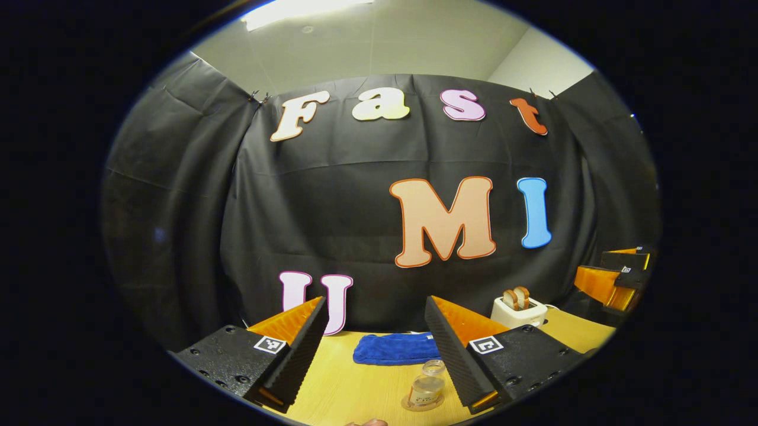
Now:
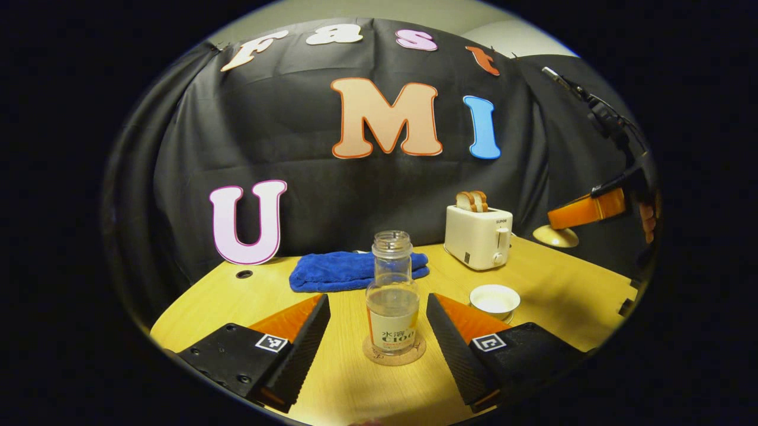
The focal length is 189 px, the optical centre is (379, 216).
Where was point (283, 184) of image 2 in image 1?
[349, 280]
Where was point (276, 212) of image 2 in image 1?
[343, 301]
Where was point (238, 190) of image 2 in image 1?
[307, 277]
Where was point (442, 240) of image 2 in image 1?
hidden
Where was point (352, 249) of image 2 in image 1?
[407, 330]
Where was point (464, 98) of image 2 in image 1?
[518, 183]
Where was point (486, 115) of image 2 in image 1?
[539, 197]
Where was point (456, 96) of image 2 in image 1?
[510, 181]
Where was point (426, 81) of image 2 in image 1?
[481, 170]
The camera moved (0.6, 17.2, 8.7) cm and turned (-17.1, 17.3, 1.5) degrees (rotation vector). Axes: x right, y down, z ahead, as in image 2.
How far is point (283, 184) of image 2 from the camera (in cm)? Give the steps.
Same point in image 1: (349, 280)
Lens distortion: too large to triangulate
Depth: about 49.3 cm
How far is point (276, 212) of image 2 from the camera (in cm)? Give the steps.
Same point in image 1: (343, 301)
Lens distortion: too large to triangulate
Depth: about 48.7 cm
